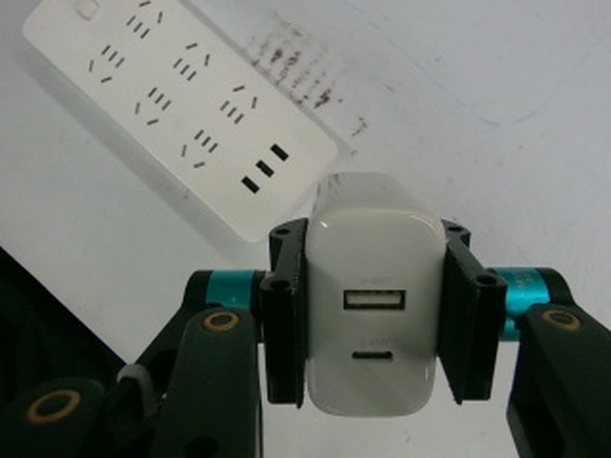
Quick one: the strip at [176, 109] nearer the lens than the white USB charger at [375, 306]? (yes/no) No
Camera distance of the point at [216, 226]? The camera is 30.2 cm from the point at [216, 226].
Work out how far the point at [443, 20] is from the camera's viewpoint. 28.6 cm, roughly.
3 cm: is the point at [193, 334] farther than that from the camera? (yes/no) Yes
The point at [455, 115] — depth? About 28.7 cm.
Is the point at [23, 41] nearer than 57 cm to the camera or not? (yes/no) Yes
